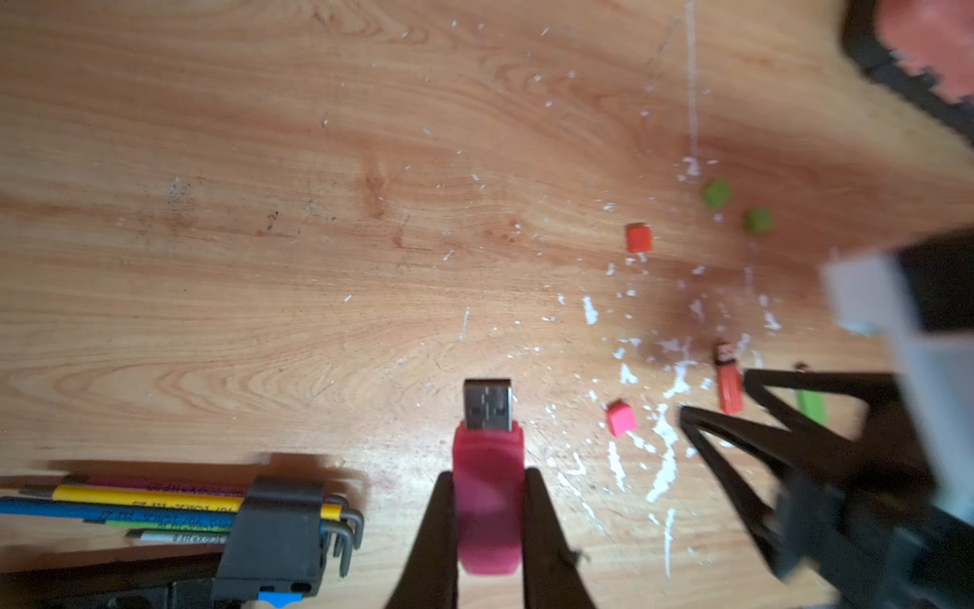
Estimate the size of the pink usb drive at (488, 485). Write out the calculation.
Real span ≈ 5.1 cm
Edges: (488, 379), (488, 575)
Span in the image = 575 − 379 = 196 px
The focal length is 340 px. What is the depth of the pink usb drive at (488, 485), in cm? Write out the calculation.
Distance = focal length × real span / span in the image = 340 × 5.1 / 196 = 8.8 cm
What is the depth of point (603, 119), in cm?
25.2
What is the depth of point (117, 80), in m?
0.18
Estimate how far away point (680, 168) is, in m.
0.27
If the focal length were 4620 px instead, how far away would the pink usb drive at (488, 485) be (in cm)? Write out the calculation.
Distance = focal length × real span / span in the image = 4620 × 5.1 / 196 = 120.2 cm
